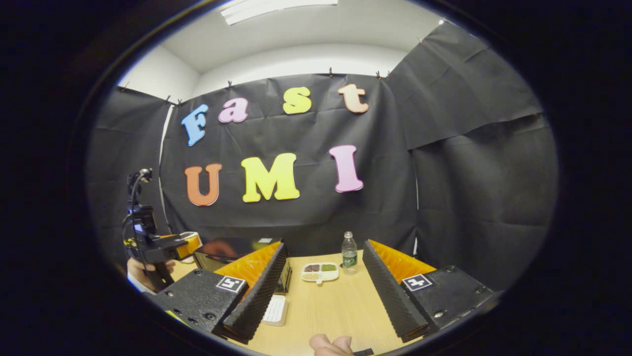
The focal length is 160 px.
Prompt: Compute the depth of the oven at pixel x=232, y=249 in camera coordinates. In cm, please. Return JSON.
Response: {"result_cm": 52.5}

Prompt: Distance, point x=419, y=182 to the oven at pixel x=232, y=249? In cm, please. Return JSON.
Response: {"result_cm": 108.9}

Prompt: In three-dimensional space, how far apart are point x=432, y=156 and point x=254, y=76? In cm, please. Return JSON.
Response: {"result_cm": 147.2}

